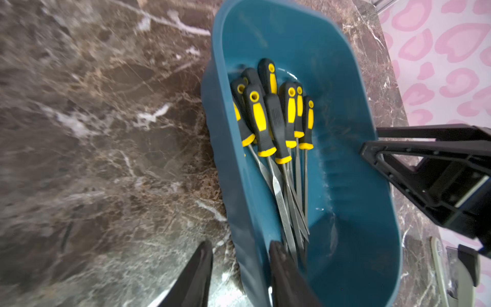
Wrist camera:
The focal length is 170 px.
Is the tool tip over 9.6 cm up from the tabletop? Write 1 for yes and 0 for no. 0.
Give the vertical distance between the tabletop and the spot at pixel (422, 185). 9.4 cm.
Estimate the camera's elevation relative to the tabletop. 14.6 cm.
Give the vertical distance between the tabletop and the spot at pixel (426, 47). 4.6 cm.
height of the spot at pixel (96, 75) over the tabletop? 0.0 cm.
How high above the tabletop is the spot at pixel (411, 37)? 2.6 cm.
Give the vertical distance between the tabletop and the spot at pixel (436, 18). 7.1 cm.
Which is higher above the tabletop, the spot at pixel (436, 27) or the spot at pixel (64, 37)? The spot at pixel (436, 27).
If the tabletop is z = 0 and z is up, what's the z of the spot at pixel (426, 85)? 2.8 cm.
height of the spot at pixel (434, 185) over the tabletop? 10.0 cm.
